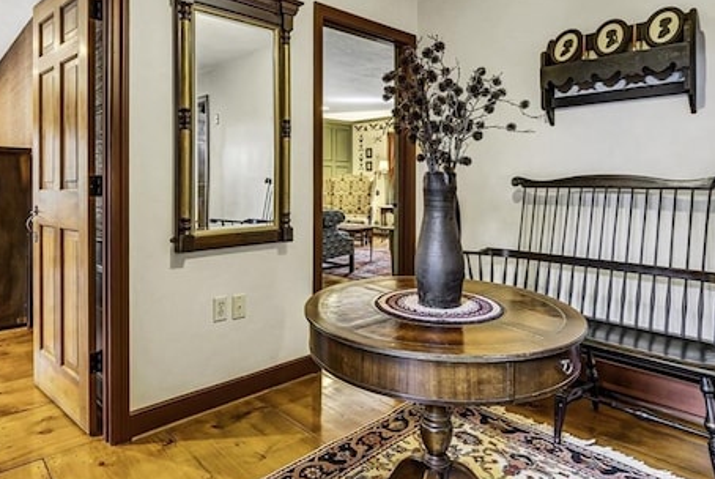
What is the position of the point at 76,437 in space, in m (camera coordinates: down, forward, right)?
(0.89, 2.17, -1.27)

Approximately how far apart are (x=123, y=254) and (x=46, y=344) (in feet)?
3.35

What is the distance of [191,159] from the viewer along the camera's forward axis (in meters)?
2.24

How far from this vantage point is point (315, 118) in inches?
111

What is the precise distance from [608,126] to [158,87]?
235 centimetres

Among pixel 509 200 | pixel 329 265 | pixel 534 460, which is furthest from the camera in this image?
pixel 329 265

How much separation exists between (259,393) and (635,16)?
2.80 metres

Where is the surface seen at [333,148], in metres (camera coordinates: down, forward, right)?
(-1.97, 10.17, -0.54)

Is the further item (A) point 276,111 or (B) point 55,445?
(A) point 276,111

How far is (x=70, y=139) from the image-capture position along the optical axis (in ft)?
7.33

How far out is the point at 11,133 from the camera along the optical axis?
4511 millimetres

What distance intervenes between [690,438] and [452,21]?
8.85 ft

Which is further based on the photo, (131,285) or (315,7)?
(315,7)

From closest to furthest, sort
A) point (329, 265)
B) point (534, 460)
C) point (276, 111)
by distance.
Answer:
point (534, 460) < point (276, 111) < point (329, 265)

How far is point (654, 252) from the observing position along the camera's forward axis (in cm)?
250

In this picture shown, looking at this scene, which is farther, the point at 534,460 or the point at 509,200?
the point at 509,200

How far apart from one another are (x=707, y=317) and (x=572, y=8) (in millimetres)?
1758

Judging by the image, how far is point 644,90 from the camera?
98.0 inches

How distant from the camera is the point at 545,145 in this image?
2.91 meters

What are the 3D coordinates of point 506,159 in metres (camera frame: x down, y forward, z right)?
(-0.52, 3.10, 0.95)

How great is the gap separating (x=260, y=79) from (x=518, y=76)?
1.60m

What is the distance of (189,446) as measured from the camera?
6.90 feet

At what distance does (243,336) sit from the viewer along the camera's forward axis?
8.44ft
